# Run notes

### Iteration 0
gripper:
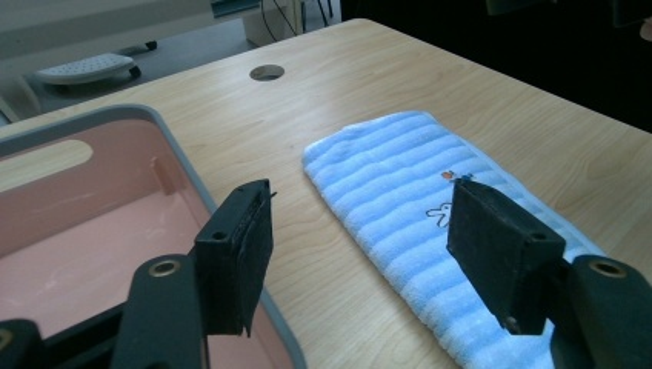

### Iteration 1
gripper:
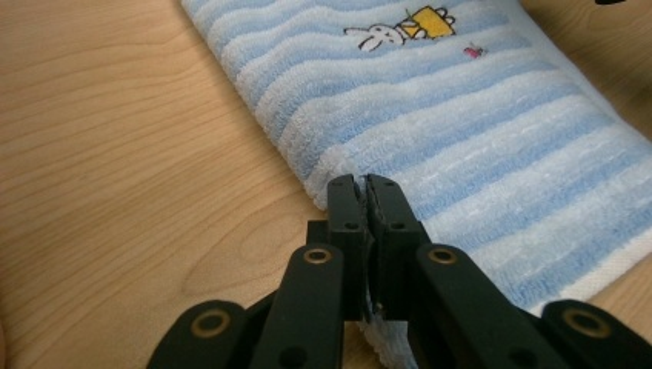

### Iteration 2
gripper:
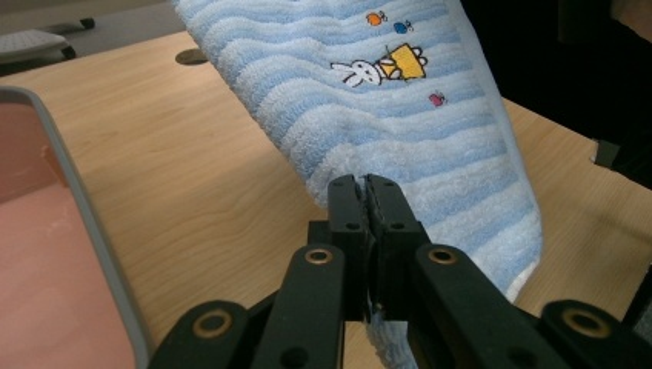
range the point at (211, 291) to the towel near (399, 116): 16.9 centimeters
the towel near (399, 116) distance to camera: 16.9 centimeters
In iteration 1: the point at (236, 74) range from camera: 13.8 centimeters
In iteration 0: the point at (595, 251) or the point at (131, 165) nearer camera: The point at (595, 251)
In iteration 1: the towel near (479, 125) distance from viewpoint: 13.0 centimeters
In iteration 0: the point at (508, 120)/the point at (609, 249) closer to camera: The point at (609, 249)
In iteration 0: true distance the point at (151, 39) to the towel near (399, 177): 136.0 centimeters
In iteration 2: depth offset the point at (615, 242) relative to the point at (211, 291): 3.9 centimeters
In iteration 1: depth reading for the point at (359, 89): 12.7 centimeters
